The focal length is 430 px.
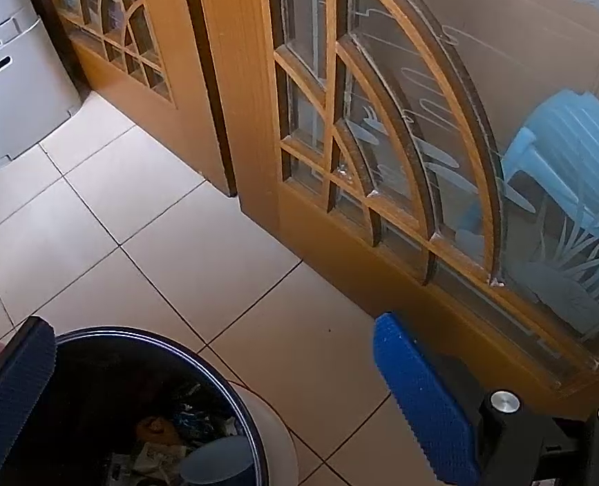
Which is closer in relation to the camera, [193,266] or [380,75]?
[380,75]

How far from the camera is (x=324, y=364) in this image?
718 mm

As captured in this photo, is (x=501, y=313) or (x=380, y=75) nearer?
(x=380, y=75)

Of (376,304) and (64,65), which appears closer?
(376,304)

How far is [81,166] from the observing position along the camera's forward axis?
3.118 ft

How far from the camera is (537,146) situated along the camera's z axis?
1.057 feet

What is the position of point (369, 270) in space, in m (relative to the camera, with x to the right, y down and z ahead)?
(0.108, 0.044, 0.650)

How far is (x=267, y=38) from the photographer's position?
1.467 ft

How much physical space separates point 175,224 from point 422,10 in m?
0.685

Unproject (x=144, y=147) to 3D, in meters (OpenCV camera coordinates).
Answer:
(-0.383, -0.236, 0.981)

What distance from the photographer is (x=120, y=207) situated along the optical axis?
2.907ft

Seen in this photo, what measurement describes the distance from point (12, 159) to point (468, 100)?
1144mm

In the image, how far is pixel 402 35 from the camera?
34.0cm

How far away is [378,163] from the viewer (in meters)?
0.496

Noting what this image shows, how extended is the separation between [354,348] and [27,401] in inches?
27.06

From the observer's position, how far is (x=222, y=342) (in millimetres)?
734

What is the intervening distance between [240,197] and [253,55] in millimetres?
370

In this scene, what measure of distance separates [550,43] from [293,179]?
45.2 cm

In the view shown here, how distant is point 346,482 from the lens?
61.5cm

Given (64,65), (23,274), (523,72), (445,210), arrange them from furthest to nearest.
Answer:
(64,65), (23,274), (445,210), (523,72)

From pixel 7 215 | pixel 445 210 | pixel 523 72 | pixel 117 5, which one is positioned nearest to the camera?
pixel 523 72

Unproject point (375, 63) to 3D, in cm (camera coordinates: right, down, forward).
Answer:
(8.2, -17.5, 39.4)

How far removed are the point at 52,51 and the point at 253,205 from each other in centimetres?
71.7
